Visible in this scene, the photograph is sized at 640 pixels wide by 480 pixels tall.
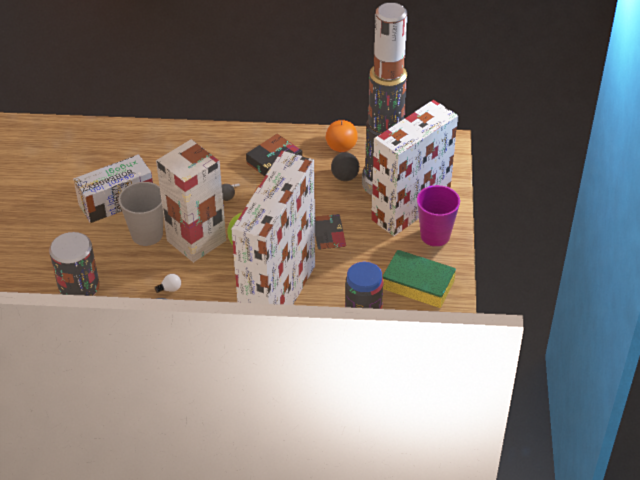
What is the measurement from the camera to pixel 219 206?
2230 millimetres

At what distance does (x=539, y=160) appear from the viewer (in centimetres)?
353.7

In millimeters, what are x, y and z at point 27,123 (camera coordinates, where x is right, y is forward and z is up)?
(-603, 2538, 240)

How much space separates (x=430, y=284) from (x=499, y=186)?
1.339 meters

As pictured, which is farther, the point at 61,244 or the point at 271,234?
the point at 61,244

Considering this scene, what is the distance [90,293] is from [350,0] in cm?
214.5

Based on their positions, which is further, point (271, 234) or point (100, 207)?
point (100, 207)

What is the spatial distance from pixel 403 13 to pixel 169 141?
2.055 ft

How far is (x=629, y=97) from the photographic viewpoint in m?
2.138

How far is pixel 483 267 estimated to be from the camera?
325.0cm

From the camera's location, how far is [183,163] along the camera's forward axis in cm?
215.0

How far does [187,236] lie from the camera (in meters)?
2.225

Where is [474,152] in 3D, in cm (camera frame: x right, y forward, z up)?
(44.7, 356.2, 25.3)

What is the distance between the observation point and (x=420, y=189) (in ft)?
7.490

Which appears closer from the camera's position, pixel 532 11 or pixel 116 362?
pixel 116 362

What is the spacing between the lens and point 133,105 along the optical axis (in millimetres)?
3714

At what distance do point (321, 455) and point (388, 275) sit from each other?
0.480 metres
